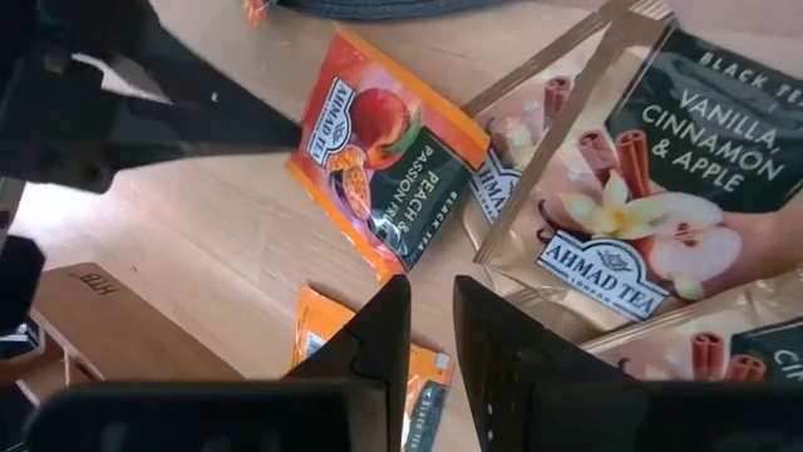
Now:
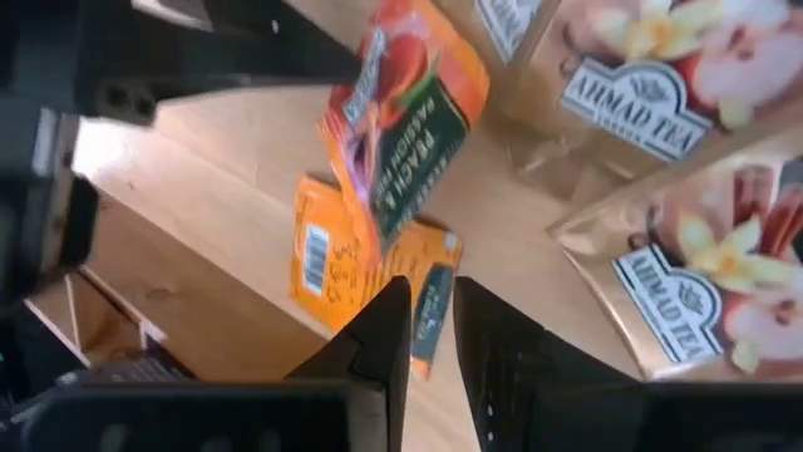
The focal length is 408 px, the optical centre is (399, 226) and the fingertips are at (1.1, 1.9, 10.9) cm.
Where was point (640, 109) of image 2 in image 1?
[607, 276]
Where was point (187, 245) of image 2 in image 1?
[186, 330]
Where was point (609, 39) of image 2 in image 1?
[578, 218]
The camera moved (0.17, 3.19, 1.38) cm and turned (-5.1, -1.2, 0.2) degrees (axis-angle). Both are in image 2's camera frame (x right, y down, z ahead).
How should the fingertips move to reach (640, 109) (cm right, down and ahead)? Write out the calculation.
In image 1: (607, 276)
Lens distortion: small
Without the rotation = (607, 276) rotated by (5.1, 1.2, -0.2) degrees = (617, 239)
Parallax in y = 239 - 109 = 130 px
Pixels from centre = 239 - 226 = 13 px
Depth = (focal length * move down - pixels from centre * move ahead) / parallax = (408 * 3.19 - 13 * 1.38) / 130 = (1301.52 - 17.94) / 130 = 1283.58 / 130 = 9.9 cm
Right of the camera = (x - centre x) * depth / focal length = (640 - 399) * 9.9 / 408 = 5.8 cm
Down from the camera = (y - centre y) * depth / focal length = (109 - 226) * 9.9 / 408 = -2.8 cm
From the fingertips = (right, down, depth) - fingertips = (5.8, -2.8, 9.9) - (1.1, 1.9, 10.9) = (4.7, -4.7, -1.0) cm
Is that point where the fingertips would close? no
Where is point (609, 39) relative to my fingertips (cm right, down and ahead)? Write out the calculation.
In image 1: (578, 218)
Lens distortion: small
Without the rotation = (578, 218) rotated by (5.1, 1.2, -0.2) degrees = (589, 181)
Parallax in y = 181 - 39 = 142 px
Pixels from centre = 181 - 226 = -45 px
Depth = (focal length * move down - pixels from centre * move ahead) / parallax = (408 * 3.19 - (-45) * 1.38) / 142 = (1301.52 - (-62.1)) / 142 = 1363.62 / 142 = 9.6 cm
Right of the camera = (x - centre x) * depth / focal length = (609 - 399) * 9.6 / 408 = 4.9 cm
Down from the camera = (y - centre y) * depth / focal length = (39 - 226) * 9.6 / 408 = -4.4 cm
From the fingertips = (right, down, depth) - fingertips = (4.9, -4.4, 9.6) - (1.1, 1.9, 10.9) = (3.8, -6.3, -1.3) cm
Is that point where the fingertips would close? no
